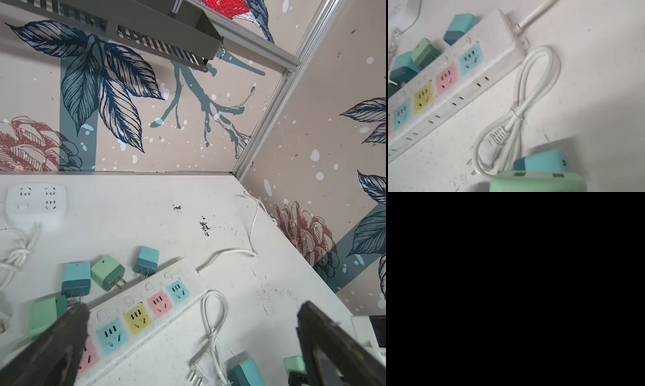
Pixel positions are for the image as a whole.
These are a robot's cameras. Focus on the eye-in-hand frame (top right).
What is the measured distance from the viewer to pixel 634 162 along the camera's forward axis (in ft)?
0.50

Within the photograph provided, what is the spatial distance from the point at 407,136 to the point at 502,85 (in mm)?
146

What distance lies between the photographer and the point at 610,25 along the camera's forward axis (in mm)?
209

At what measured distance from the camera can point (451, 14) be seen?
15.54 inches

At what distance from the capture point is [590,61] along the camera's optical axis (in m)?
0.21

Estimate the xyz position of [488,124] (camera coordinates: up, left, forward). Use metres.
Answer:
(-0.033, 0.032, 0.247)

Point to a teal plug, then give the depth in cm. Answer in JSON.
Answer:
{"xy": [543, 160], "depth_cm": 16.5}

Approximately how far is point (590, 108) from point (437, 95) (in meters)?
0.19

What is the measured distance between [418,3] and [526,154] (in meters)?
0.42

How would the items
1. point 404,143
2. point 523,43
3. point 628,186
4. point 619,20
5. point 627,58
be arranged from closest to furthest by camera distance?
point 628,186 < point 627,58 < point 619,20 < point 523,43 < point 404,143

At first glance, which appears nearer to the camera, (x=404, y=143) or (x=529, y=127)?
(x=529, y=127)

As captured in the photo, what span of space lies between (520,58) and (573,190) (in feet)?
0.62

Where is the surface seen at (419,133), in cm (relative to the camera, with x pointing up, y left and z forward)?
(-4.8, 13.0, 28.7)

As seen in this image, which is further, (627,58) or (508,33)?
(508,33)

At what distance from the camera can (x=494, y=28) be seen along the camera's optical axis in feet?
0.85

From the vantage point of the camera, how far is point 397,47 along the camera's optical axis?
457 millimetres

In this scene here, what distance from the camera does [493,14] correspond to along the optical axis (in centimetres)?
27.1

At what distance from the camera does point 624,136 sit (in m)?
0.16
